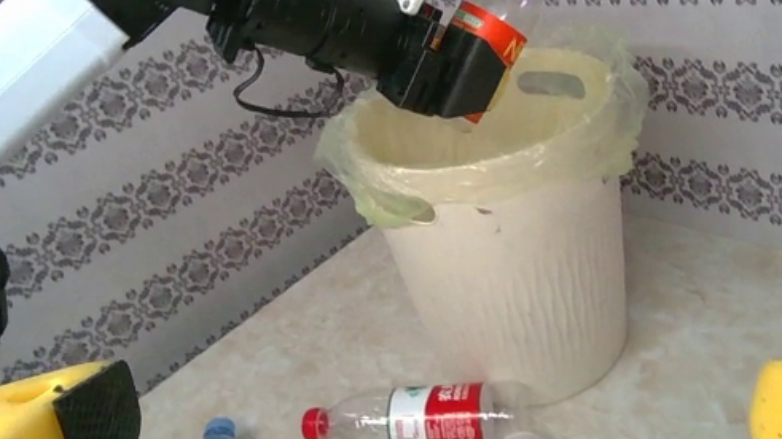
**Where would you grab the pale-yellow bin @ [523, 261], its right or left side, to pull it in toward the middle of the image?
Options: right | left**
left

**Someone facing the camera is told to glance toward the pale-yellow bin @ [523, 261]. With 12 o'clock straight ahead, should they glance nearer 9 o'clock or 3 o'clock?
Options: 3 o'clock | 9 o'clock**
9 o'clock

